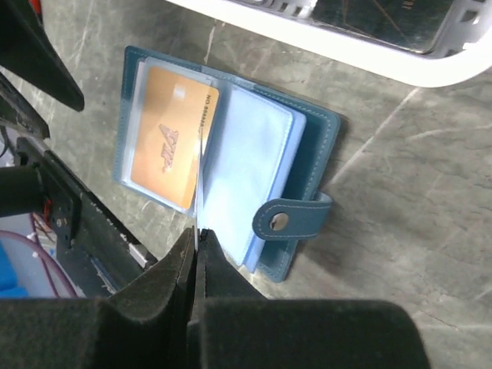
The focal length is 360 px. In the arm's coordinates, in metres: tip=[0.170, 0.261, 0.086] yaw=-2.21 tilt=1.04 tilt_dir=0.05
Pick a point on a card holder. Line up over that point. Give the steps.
Card holder: at (288, 220)
Where the gripper would land: (304, 210)
Gap right in the picture ≈ 0.009 m (measured in the arm's xy plane; from this camera angle, the point appears left of the landing spot)
Gap up in the picture ≈ 0.001 m
Picture right, in the arm's axes = (cos(yaw), sin(yaw)) = (cos(-2.21), sin(-2.21)) = (-0.597, -0.803)
Picture up, in the arm's axes = (-sin(yaw), cos(yaw)) = (0.803, -0.597)
Move = gap right × picture right + gap up × picture up = 0.009 × (-0.597, -0.803) + 0.001 × (0.803, -0.597) = (-0.005, -0.008) m
New position = tip + move = (0.170, 0.261) + (-0.005, -0.008) = (0.165, 0.253) m
Distance to move = √((-0.005)² + (-0.008)²) = 0.009 m
Lined up to begin with (within 0.02 m)? 0.009 < 0.02, so yes
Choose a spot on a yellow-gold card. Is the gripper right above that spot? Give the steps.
Yellow-gold card: at (181, 100)
Where the gripper would land: (304, 210)
Gap right in the picture ≈ -0.079 m
Gap up in the picture ≈ 0.064 m
Picture right, in the arm's axes = (cos(yaw), sin(yaw)) = (cos(-2.21), sin(-2.21)) = (-0.597, -0.803)
Picture up, in the arm's axes = (-sin(yaw), cos(yaw)) = (0.803, -0.597)
Move = gap right × picture right + gap up × picture up = -0.079 × (-0.597, -0.803) + 0.064 × (0.803, -0.597) = (0.099, 0.025) m
New position = tip + move = (0.170, 0.261) + (0.099, 0.025) = (0.269, 0.286) m
Distance to move = √(0.099² + 0.025²) = 0.102 m
Lined up (within 0.02 m)? 0.102 ≥ 0.02, so no
